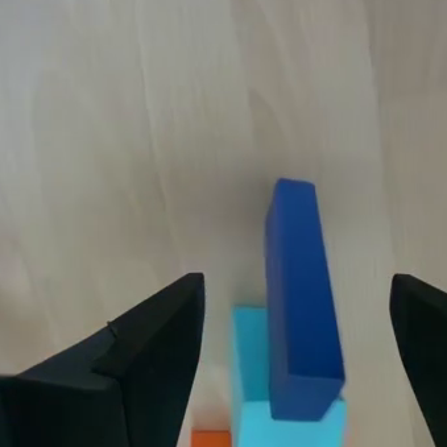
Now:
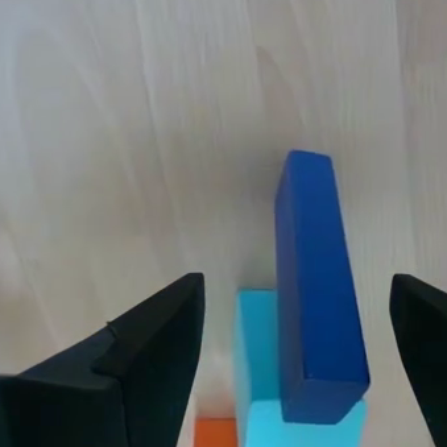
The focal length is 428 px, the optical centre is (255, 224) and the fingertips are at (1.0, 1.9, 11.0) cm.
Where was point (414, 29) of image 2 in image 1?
[385, 70]
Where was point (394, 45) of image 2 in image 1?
[368, 85]
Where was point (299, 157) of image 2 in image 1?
[286, 184]
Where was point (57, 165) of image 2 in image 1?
[67, 193]
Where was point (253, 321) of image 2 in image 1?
[246, 334]
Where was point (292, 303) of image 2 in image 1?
[278, 313]
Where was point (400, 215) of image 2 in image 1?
[378, 237]
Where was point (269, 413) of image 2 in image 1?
[259, 412]
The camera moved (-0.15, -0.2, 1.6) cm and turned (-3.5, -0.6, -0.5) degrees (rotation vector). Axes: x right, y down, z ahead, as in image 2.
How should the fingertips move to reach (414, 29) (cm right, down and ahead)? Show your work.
Same point in image 1: (385, 70)
Lens distortion: small
Corrected for the turn = (385, 70) rotated by (3.5, 0.6, 0.5) degrees = (395, 40)
Parallax in x = 395 - 414 = -19 px
Pixels from centre = 395 - 255 = 140 px
Depth = (focal length × move right - pixels from centre × move ahead) / parallax = (428 × (-0.15) - 140 × 1.6) / (-19) = (-64.2 - 224) / (-19) = -288.2 / (-19) = 15.2 cm
Right of the camera = (x - centre x) × depth / focal length = (414 - 255) × 15.2 / 428 = 5.6 cm
Down from the camera = (y - centre y) × depth / focal length = (29 - 224) × 15.2 / 428 = -6.9 cm
From the fingertips = (right, down, depth) - fingertips = (5.6, -6.9, 15.2) - (1.0, 1.9, 11.0) = (4.6, -8.8, 4.2) cm
Between the fingers? no
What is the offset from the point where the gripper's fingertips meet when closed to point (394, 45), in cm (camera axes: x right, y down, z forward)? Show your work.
Same point in image 1: (368, 85)
Lens distortion: small
Corrected for the turn = (368, 85) rotated by (3.5, 0.6, 0.5) degrees = (377, 56)
Parallax in x = 377 - 394 = -17 px
Pixels from centre = 377 - 255 = 122 px
Depth = (focal length × move right - pixels from centre × move ahead) / parallax = (428 × (-0.15) - 122 × 1.6) / (-17) = (-64.2 - 195.2) / (-17) = -259.4 / (-17) = 15.3 cm
Right of the camera = (x - centre x) × depth / focal length = (394 - 255) × 15.3 / 428 = 5.0 cm
Down from the camera = (y - centre y) × depth / focal length = (45 - 224) × 15.3 / 428 = -6.4 cm
From the fingertips = (right, down, depth) - fingertips = (5.0, -6.4, 15.3) - (1.0, 1.9, 11.0) = (4.0, -8.3, 4.3) cm
Between the fingers? no
